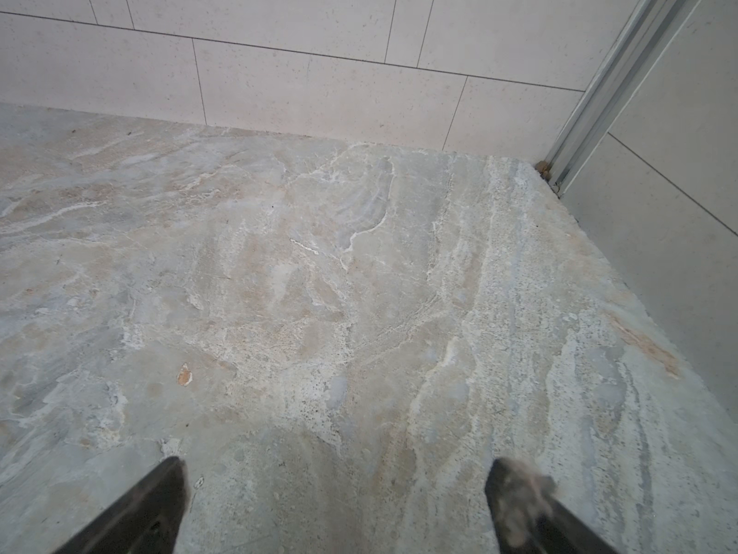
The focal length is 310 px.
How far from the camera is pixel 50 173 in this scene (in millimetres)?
254

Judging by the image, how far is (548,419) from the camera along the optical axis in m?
0.194

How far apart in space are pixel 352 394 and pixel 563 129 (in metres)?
0.434

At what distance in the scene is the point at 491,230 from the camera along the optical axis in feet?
1.043

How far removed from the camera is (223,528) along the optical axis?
122mm

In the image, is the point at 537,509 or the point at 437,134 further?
the point at 437,134

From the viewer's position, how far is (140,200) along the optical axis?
0.252m

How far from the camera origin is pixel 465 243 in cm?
29.6

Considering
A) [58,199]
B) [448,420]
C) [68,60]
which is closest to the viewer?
[448,420]

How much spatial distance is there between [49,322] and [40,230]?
0.092 meters

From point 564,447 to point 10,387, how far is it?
303 mm

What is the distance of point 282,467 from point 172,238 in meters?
0.183

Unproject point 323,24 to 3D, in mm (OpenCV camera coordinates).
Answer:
(-52, -252, 348)

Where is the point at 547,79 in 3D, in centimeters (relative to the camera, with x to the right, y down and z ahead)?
(20.0, -21.0, 40.3)

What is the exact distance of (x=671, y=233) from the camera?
324mm

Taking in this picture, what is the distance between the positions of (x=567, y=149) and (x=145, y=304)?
0.500 metres

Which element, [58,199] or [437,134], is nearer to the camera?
[58,199]

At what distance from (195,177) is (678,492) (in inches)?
15.84

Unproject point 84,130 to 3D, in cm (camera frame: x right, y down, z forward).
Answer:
(-30.8, -14.8, 31.1)

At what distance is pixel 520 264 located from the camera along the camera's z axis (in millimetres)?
290

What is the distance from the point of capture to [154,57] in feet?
1.120

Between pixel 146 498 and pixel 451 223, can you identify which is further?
pixel 451 223

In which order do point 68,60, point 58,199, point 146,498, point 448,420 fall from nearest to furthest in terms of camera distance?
1. point 146,498
2. point 448,420
3. point 58,199
4. point 68,60
